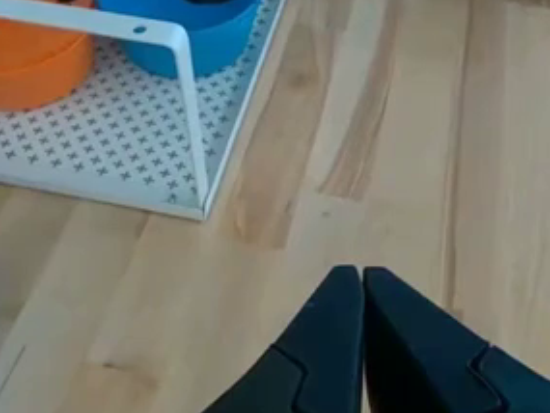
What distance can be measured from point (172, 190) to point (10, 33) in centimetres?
15.9

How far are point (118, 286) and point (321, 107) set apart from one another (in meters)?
0.19

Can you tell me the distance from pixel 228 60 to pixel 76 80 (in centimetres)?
10.8

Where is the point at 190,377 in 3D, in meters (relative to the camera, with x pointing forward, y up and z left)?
(0.337, -0.090, 0.044)

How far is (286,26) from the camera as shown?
0.51 m

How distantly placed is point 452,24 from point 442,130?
4.98 inches

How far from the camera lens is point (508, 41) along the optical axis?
505 mm

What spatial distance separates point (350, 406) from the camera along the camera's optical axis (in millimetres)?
63

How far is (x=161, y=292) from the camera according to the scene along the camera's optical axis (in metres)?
0.37

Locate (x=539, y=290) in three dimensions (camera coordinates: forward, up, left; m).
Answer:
(0.367, -0.050, -0.159)

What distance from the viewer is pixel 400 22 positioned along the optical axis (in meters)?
0.52

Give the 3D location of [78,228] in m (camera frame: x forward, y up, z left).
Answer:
(0.392, -0.013, 0.119)

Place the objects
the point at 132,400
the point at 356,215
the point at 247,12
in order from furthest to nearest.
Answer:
the point at 247,12, the point at 356,215, the point at 132,400

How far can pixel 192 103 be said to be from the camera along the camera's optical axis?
1.068ft

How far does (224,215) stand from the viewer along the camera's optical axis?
0.40 metres

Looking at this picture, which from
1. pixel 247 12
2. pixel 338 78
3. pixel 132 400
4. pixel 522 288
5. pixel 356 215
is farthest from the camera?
pixel 338 78

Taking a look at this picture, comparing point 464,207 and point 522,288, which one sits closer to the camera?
point 522,288

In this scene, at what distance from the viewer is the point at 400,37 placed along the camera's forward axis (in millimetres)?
506

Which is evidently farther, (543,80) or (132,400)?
(543,80)

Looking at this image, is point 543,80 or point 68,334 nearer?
point 68,334

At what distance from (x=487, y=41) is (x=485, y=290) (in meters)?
0.24

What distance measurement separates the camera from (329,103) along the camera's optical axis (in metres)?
0.46

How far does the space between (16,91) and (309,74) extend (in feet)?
0.68
